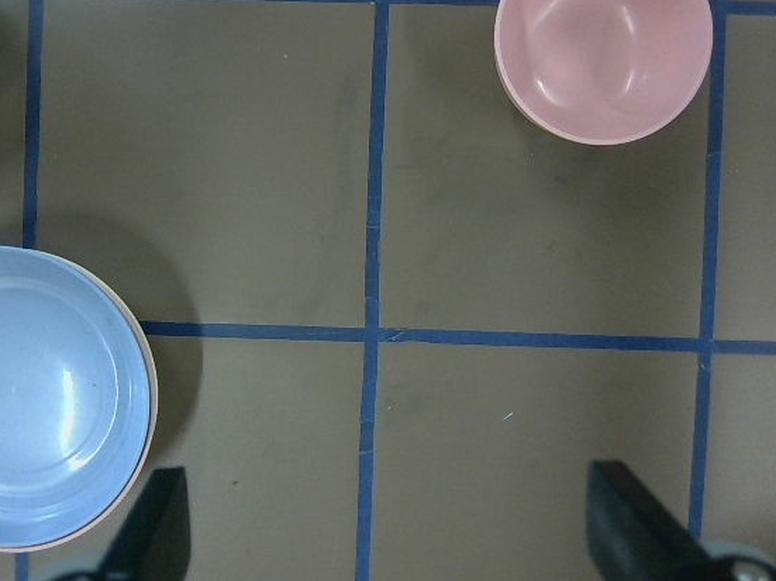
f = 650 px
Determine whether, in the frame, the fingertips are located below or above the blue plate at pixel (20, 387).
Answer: In the frame, the fingertips are below the blue plate at pixel (20, 387).
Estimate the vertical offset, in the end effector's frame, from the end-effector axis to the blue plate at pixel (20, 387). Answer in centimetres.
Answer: It's 7.3 cm down in the gripper's frame.
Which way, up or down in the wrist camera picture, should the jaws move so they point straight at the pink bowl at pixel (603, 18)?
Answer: Move the hand up.
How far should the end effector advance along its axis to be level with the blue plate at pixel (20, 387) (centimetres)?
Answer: 30.0 cm.
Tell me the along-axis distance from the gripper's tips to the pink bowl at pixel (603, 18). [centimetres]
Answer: Looks like 30.5 cm.
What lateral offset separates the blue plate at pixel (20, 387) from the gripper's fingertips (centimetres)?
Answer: Should be 23.8 cm to the left.
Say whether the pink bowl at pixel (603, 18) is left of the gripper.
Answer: No.
